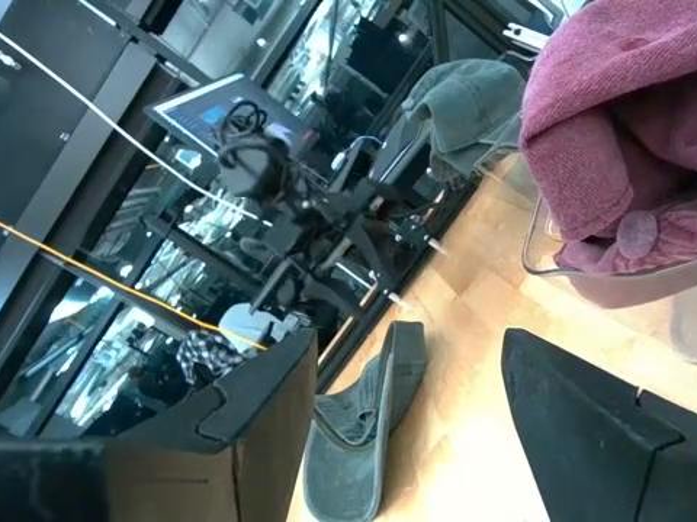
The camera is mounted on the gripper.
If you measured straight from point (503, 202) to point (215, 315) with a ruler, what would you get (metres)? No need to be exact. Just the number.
3.2
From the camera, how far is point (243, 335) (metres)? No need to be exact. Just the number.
3.0
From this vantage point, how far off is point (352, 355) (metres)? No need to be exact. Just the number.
0.8
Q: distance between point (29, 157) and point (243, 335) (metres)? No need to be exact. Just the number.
2.1
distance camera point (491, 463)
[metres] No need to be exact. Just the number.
0.4
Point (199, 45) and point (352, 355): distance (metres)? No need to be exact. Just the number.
3.5
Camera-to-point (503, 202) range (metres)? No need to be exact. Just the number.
0.6
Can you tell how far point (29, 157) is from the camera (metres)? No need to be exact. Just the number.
3.5
